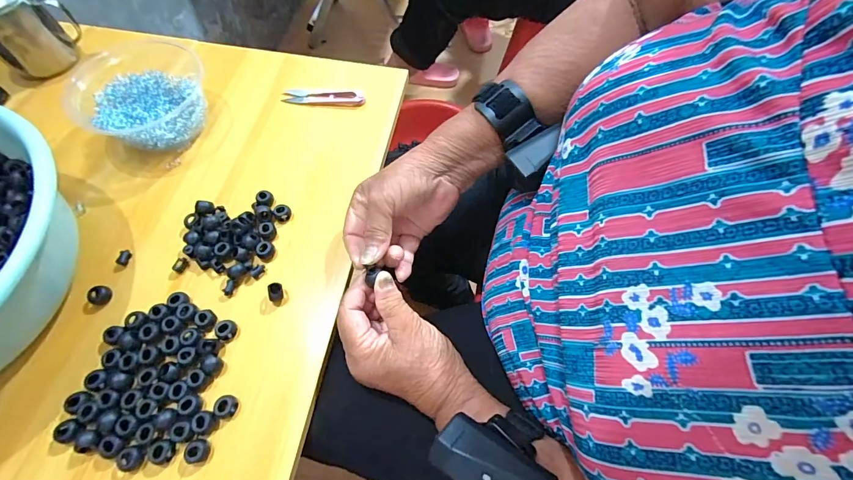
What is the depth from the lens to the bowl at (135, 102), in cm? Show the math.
Edges: (64, 102), (206, 102)
Real span parallel to the image plane ≈ 16.3 cm
Apparent span = 206 - 64 = 142 px
Focal length ≈ 380 px
Depth = focal length × real span / apparent span = 380 × 16.3 / 142 = 43.6 cm
